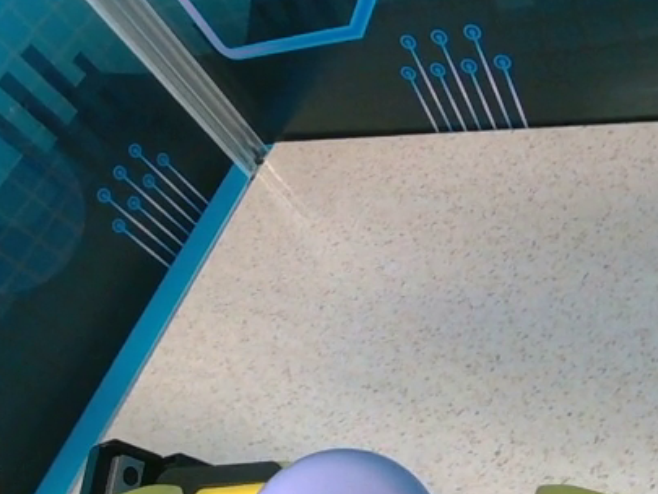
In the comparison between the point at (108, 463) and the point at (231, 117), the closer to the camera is the point at (108, 463).
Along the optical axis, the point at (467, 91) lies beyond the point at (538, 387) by 185 mm.
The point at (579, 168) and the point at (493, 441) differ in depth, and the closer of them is the point at (493, 441).
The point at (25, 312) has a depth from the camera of 742 mm.
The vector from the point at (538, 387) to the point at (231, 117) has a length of 596 mm.
